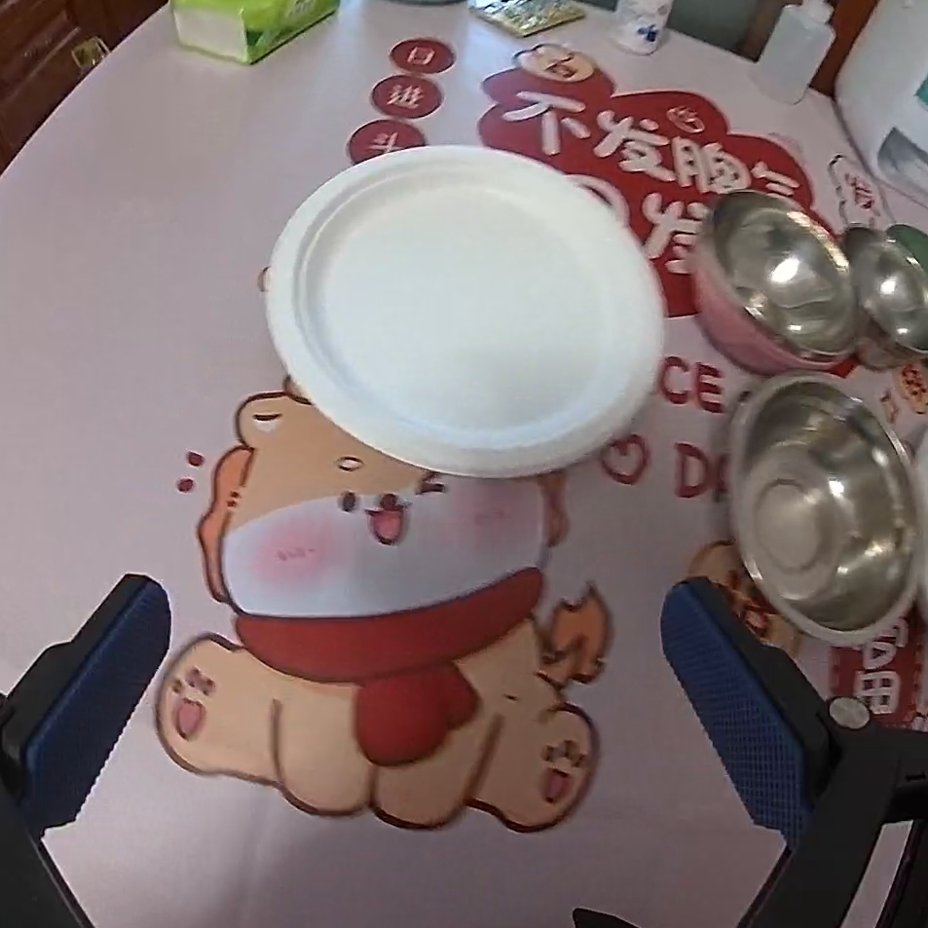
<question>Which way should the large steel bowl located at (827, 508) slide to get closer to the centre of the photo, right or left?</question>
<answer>left</answer>
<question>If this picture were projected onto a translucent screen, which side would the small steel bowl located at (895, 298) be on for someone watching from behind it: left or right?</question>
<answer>left</answer>
